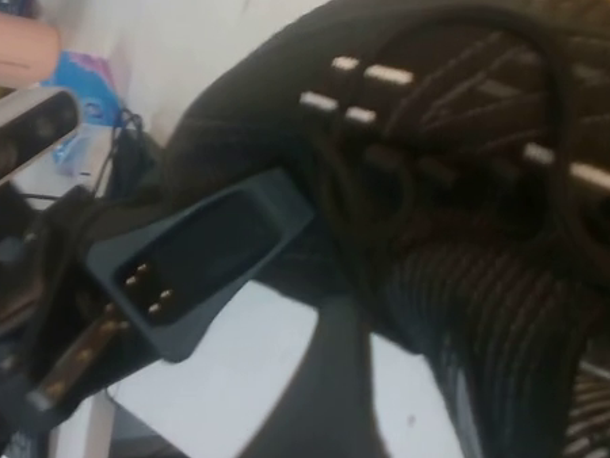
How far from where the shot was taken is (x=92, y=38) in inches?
41.07

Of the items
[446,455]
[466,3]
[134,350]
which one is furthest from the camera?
[446,455]

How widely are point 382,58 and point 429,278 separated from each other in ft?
0.189

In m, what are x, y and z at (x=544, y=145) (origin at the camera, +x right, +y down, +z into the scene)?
(0.052, -0.018, 0.181)

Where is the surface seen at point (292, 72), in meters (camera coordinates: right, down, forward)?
(-0.004, -0.044, 0.230)

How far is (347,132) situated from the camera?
0.217m

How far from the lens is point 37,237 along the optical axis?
297 mm

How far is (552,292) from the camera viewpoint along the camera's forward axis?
171 millimetres

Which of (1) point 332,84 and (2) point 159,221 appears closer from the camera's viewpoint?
(1) point 332,84

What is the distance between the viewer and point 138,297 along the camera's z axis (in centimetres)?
27.0

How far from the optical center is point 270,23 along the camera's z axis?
72.6cm

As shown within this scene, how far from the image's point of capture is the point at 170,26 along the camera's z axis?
875mm

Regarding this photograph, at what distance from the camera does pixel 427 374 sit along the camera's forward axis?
1.873ft

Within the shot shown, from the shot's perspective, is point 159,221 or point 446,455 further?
point 446,455

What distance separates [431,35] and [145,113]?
750 millimetres

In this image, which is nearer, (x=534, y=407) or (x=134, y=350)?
(x=534, y=407)

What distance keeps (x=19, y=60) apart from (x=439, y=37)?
101.0 cm

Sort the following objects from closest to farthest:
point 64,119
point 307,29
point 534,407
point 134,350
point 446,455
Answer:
point 534,407 → point 307,29 → point 134,350 → point 64,119 → point 446,455

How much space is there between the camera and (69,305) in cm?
27.7

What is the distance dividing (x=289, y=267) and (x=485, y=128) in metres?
0.095

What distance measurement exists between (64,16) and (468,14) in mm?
1032

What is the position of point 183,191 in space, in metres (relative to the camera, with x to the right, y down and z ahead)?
(-0.040, -0.012, 0.265)

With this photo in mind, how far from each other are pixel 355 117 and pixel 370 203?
0.024 meters
